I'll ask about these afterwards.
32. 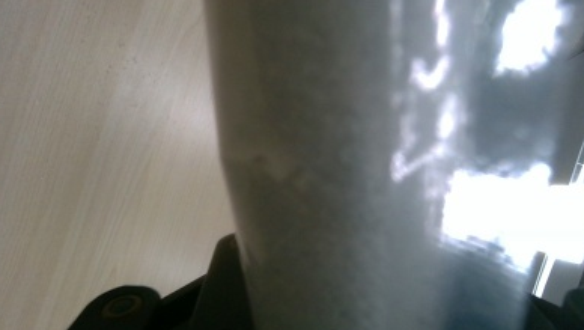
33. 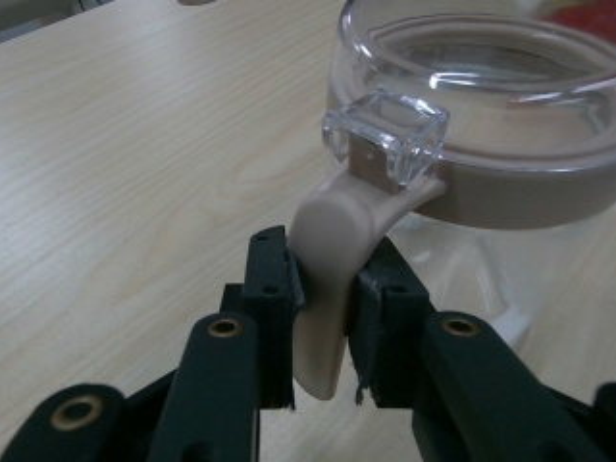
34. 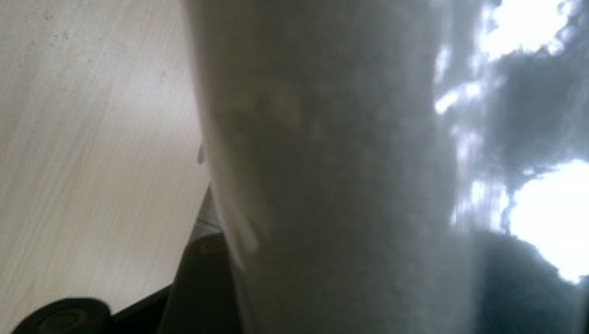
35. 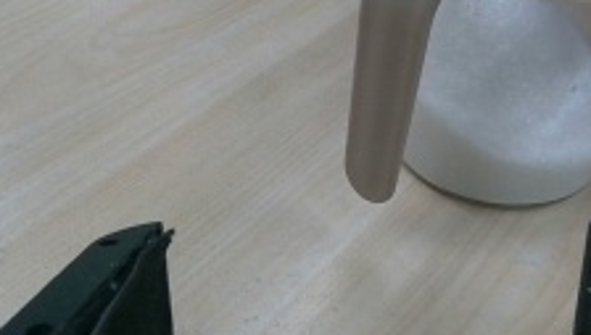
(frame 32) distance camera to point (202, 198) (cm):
44.4
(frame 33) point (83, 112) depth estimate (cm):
28.6
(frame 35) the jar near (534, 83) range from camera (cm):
15.6
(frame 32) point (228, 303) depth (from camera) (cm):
6.1
